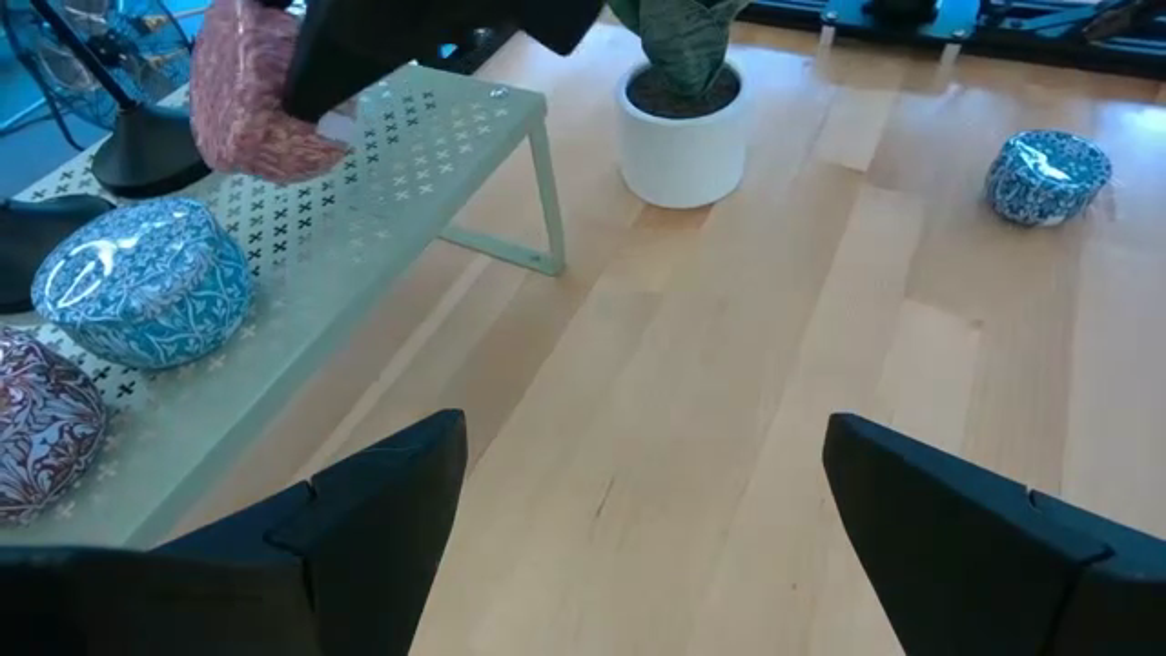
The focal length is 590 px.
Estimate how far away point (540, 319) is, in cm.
39.7
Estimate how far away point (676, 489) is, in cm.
31.9
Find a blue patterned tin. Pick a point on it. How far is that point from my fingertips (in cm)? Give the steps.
Where the fingertips would meet: pixel (643, 437), depth ≈ 11.0 cm
Blue patterned tin: pixel (143, 281), depth ≈ 19.6 cm
Ahead = object depth − fingertip depth = 19.6 − 11.0 = 8.6 cm
Right of the fingertips ≈ -16.0 cm
Down from the fingertips ≈ -3.7 cm
Total distance = √(ahead² + right² + down²) = √(8.6² + (-16.0)² + (-3.7)²) = 18.5 cm
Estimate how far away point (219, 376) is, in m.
0.217
